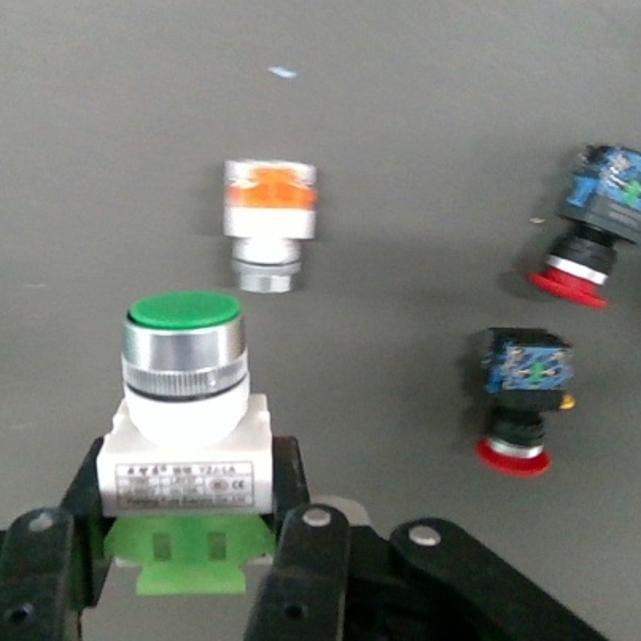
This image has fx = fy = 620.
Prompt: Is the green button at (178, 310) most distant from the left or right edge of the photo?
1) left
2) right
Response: 2

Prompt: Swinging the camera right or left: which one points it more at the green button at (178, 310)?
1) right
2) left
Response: 2

